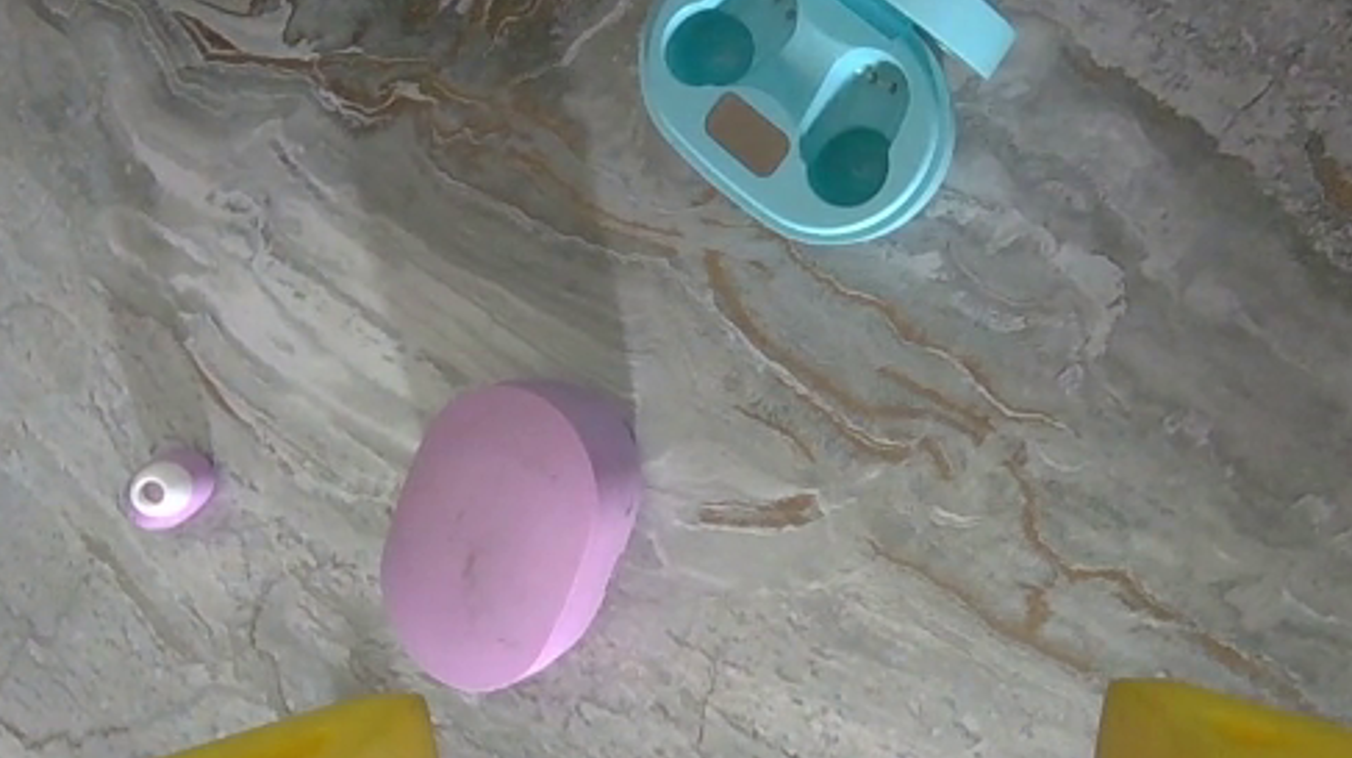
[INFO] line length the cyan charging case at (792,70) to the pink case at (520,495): 3 inches
